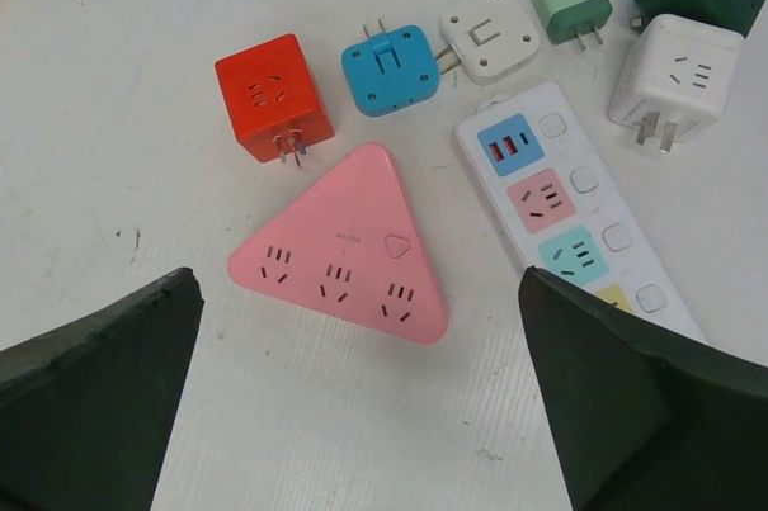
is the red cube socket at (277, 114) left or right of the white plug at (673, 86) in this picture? Left
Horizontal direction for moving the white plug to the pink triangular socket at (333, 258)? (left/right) Left
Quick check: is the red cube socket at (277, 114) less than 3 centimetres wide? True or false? False
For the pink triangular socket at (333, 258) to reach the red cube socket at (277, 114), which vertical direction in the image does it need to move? Up
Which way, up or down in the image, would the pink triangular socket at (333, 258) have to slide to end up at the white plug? Up
